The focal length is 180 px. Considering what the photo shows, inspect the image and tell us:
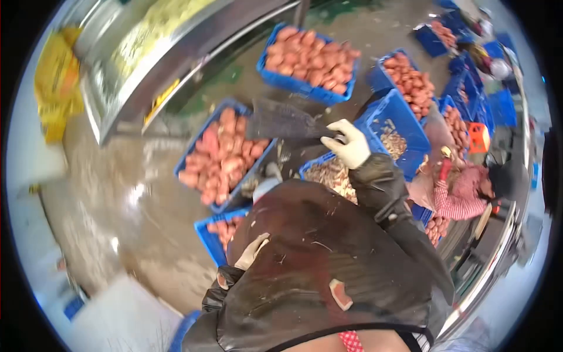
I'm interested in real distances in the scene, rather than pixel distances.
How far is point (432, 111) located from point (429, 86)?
8.31 inches

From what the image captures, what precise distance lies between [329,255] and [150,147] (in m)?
1.528

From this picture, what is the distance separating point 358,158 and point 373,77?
1.267 meters

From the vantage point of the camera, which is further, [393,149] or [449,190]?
[393,149]

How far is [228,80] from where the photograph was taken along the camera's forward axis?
116.3 cm

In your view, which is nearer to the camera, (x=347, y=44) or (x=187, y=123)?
(x=347, y=44)

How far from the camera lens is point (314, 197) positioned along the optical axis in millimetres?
562

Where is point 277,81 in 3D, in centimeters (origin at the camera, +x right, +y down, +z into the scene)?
(-3.1, -57.5, 103.3)

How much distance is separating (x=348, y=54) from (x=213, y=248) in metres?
1.519

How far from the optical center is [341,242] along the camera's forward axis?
28.1 cm

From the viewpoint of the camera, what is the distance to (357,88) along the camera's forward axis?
4.074 feet

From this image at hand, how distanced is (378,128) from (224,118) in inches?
43.71

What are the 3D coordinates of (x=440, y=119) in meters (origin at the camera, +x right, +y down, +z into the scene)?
(1.240, -0.421, 0.953)

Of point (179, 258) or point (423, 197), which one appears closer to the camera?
point (423, 197)

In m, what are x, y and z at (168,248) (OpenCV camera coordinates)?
(-1.087, 0.727, 1.346)

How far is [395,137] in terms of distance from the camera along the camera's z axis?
4.216ft

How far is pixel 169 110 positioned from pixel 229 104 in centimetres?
67.0

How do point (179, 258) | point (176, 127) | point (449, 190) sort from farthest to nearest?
point (179, 258) → point (176, 127) → point (449, 190)

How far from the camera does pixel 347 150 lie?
13.61 inches

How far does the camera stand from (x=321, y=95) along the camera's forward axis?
101.3 cm

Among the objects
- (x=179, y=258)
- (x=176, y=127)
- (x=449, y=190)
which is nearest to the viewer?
(x=449, y=190)

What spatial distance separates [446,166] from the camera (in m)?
0.788

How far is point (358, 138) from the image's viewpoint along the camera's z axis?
1.156ft
